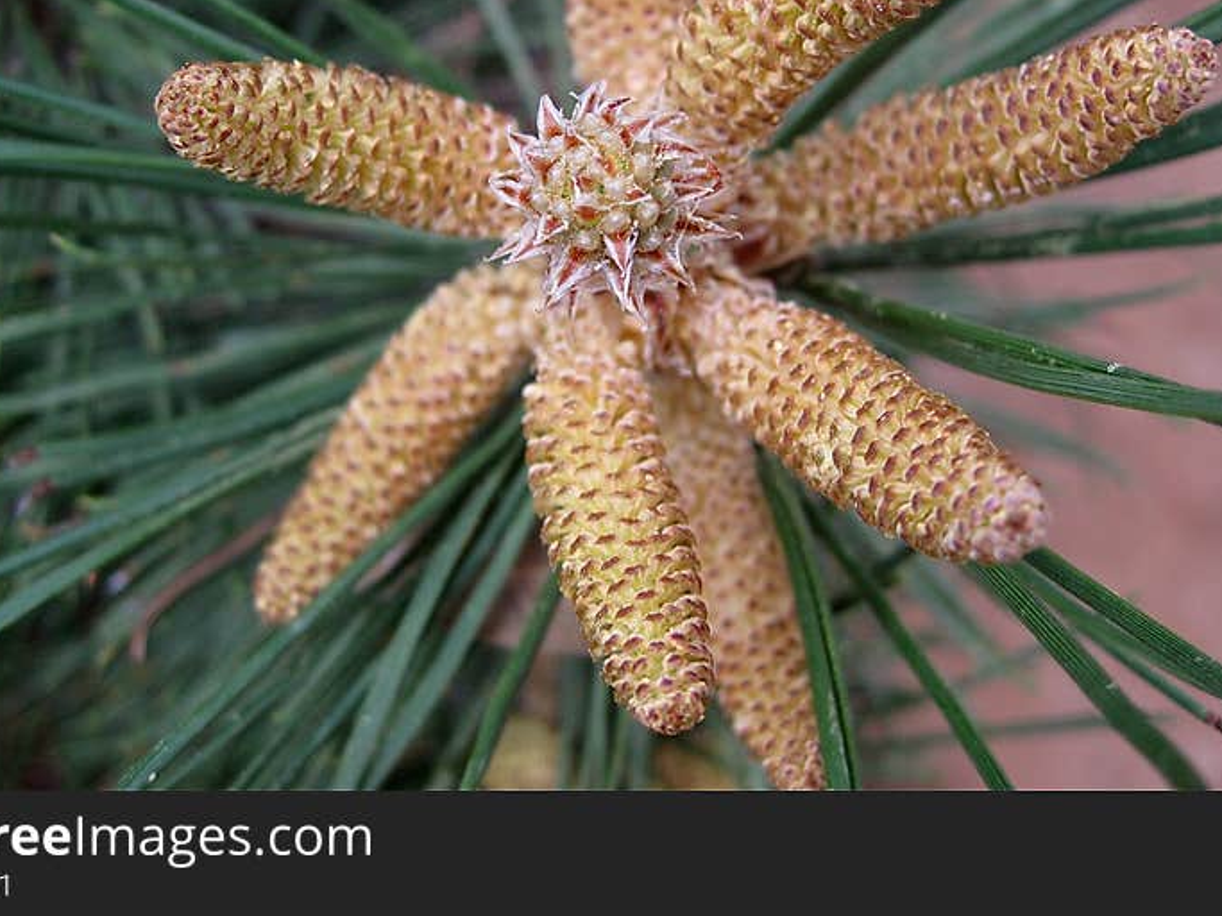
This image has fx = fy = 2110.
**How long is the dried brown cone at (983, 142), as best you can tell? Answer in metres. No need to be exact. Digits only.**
0.03

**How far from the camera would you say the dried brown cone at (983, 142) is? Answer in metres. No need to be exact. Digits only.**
0.13

